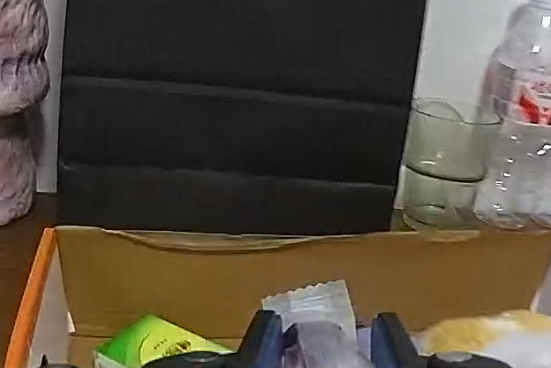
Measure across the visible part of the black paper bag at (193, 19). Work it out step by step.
True size ≈ 25.1 cm
Opposite edges: (67, 5), (418, 46)
Size in the image = √((418 − 67)² + (46 − 5)²) = 353 px
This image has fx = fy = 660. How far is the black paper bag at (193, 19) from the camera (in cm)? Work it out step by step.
Depth = focal length × true size ÷ size in the image = 660 × 25.1 ÷ 353 = 46.9 cm
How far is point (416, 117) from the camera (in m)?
0.559
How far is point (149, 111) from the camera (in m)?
0.456
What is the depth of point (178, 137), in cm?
46.6
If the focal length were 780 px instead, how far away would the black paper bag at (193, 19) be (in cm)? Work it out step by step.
Depth = focal length × true size ÷ size in the image = 780 × 25.1 ÷ 353 = 55.5 cm
